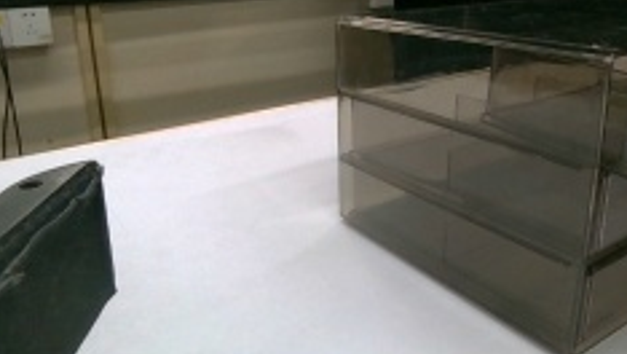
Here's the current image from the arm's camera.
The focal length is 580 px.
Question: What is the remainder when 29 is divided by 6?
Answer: The remainder is 5.

Question: Please tell me the depth of the spot at 588,237 as seen from the camera.
Answer: 189 mm

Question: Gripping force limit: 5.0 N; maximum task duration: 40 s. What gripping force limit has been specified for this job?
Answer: The specified gripping force limit is 5.0 N.

Question: Estimate how far from the lens the box at pixel 510,183 is.
Answer: 212 mm

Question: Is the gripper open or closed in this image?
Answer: This cannot be determined with certainty, as only one dark part of what appears to be the gripper is visible at the left edge.

Question: How big is the depth gap between the spot at 317,84 and the spot at 405,140?
Answer: 1089 mm

Question: In this picture, how far from the camera is the spot at 451,183?
Answer: 238 mm

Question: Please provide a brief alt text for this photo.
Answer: A translucent, tiered storage box stands on a white tabletop.

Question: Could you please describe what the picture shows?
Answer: The picture shows a smoky, see-through organiser with three tiers on a white surface, with a dark gripper part at the left edge and a beige wall with a power socket in the background.

